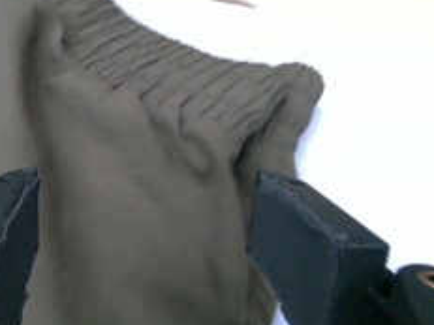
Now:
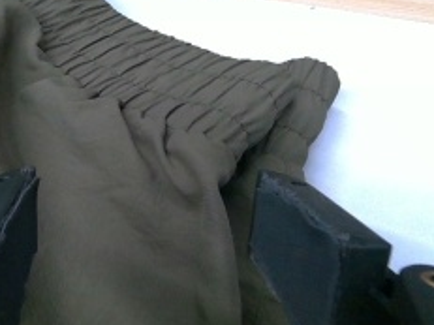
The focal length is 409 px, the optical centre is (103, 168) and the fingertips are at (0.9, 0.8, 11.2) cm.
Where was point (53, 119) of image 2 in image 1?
[77, 107]
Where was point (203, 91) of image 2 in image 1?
[210, 86]
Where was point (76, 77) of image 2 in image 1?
[96, 71]
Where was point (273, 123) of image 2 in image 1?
[270, 115]
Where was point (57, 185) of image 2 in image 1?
[81, 164]
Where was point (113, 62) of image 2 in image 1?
[128, 59]
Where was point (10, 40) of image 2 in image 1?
[36, 36]
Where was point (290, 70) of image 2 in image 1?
[283, 72]
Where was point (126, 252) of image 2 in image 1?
[145, 223]
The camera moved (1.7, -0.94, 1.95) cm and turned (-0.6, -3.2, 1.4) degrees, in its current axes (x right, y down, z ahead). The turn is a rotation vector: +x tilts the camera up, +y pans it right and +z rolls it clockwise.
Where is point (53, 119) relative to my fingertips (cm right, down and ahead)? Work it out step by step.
In image 1: (77, 107)
Lens distortion: small
Corrected for the turn = (77, 107) rotated by (0.6, 3.2, -1.4) degrees = (98, 103)
Shift in x = 98 - 53 = 45 px
Pixels from centre = 98 - 103 = -5 px
Depth = (focal length · move right - pixels from centre · move ahead) / shift = (409 · 1.7 - (-5) · 1.95) / 45 = (695.3 - (-9.75)) / 45 = 705.05 / 45 = 15.7 cm
Right of the camera = (x - centre x) · depth / focal length = (53 - 103) · 15.7 / 409 = -1.9 cm
Down from the camera = (y - centre y) · depth / focal length = (119 - 168) · 15.7 / 409 = -1.9 cm
Offset = (right, down, depth) - fingertips = (-1.9, -1.9, 15.7) - (0.9, 0.8, 11.2) = (-2.8, -2.7, 4.5) cm
If I closed now, would that point be between the fingertips? no
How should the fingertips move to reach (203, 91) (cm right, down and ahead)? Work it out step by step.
In image 1: (210, 86)
Lens distortion: small
Corrected for the turn = (210, 86) rotated by (0.6, 3.2, -1.4) degrees = (233, 77)
Shift in x = 233 - 203 = 30 px
Pixels from centre = 233 - 103 = 130 px
Depth = (focal length · move right - pixels from centre · move ahead) / shift = (409 · 1.7 - 130 · 1.95) / 30 = (695.3 - 253.5) / 30 = 441.8 / 30 = 14.7 cm
Right of the camera = (x - centre x) · depth / focal length = (203 - 103) · 14.7 / 409 = 3.6 cm
Down from the camera = (y - centre y) · depth / focal length = (91 - 168) · 14.7 / 409 = -2.8 cm
Offset = (right, down, depth) - fingertips = (3.6, -2.8, 14.7) - (0.9, 0.8, 11.2) = (2.7, -3.6, 3.5) cm
If I closed now, would that point be between the fingertips? no
